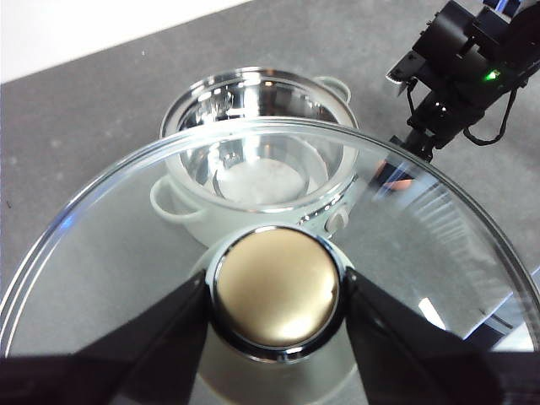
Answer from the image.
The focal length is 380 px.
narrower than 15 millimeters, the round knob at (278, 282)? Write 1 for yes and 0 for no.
0
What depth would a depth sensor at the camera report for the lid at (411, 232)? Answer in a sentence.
The camera sees the lid at (411, 232) at a depth of 546 millimeters.
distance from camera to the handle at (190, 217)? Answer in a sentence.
The camera is separated from the handle at (190, 217) by 454 millimeters.
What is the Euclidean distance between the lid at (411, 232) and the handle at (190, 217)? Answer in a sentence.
The real-world distance between the lid at (411, 232) and the handle at (190, 217) is approximately 309 millimeters.
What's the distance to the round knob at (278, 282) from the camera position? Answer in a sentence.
Looking through the camera, the round knob at (278, 282) is about 113 millimeters away.
